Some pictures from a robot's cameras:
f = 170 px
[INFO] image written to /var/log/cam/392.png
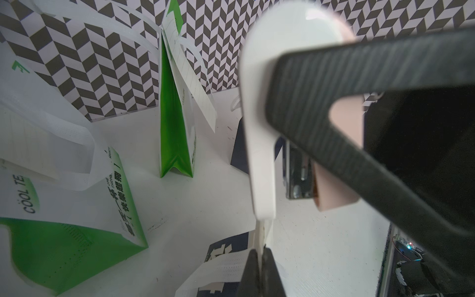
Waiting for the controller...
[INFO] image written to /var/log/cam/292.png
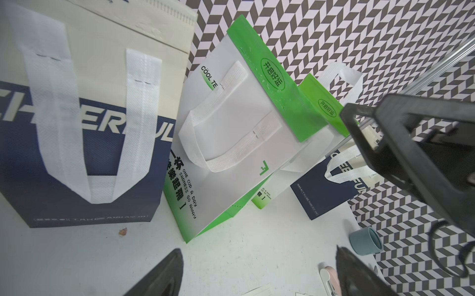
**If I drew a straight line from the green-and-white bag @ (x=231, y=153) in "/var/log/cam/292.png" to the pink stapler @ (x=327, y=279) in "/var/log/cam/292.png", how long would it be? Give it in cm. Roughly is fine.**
The actual distance between the green-and-white bag @ (x=231, y=153) in "/var/log/cam/292.png" and the pink stapler @ (x=327, y=279) in "/var/log/cam/292.png" is close to 40cm.

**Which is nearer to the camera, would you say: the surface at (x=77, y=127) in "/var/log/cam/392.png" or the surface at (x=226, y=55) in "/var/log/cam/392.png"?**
Measured from the camera, the closer of the surface at (x=77, y=127) in "/var/log/cam/392.png" and the surface at (x=226, y=55) in "/var/log/cam/392.png" is the surface at (x=77, y=127) in "/var/log/cam/392.png".

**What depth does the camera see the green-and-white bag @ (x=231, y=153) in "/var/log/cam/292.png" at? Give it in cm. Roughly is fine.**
The depth of the green-and-white bag @ (x=231, y=153) in "/var/log/cam/292.png" is 24cm.

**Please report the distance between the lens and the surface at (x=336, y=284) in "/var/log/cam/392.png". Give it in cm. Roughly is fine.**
Along the camera's viewing axis, the surface at (x=336, y=284) in "/var/log/cam/392.png" is 35cm out.

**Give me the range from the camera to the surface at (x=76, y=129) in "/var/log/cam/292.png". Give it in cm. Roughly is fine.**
Looking through the camera, the surface at (x=76, y=129) in "/var/log/cam/292.png" is about 13cm away.

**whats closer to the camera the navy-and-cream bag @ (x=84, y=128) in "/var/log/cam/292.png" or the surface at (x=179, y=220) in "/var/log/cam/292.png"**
Comparing the navy-and-cream bag @ (x=84, y=128) in "/var/log/cam/292.png" and the surface at (x=179, y=220) in "/var/log/cam/292.png", the smaller distance from the camera belongs to the navy-and-cream bag @ (x=84, y=128) in "/var/log/cam/292.png".

